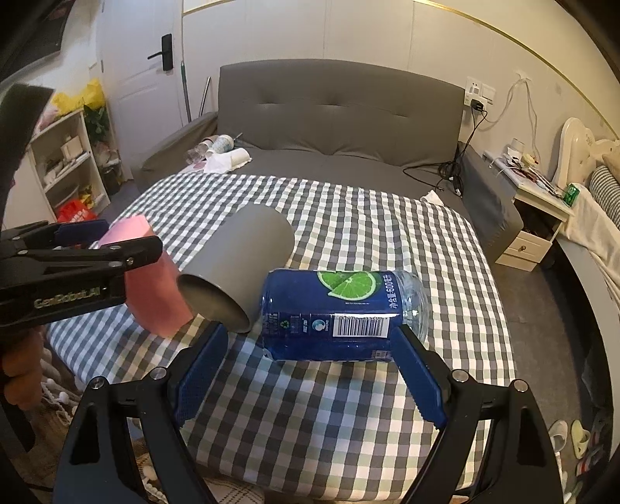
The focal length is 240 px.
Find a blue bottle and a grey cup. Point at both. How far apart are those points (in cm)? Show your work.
Blue bottle: pixel (317, 315), depth ≈ 14.1 cm
Grey cup: pixel (220, 284), depth ≈ 15.0 cm
Offset across the image ≈ 6.6 cm
Depth offset = 15.0 − 14.1 = 0.9 cm
Total distance = √(offset across the image² + depth offset²) = √(6.6² + 0.9²) = 6.7 cm
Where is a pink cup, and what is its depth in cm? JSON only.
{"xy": [155, 303], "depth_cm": 16.3}
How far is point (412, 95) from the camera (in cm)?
77.2
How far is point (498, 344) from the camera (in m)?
0.182
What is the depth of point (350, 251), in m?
0.270
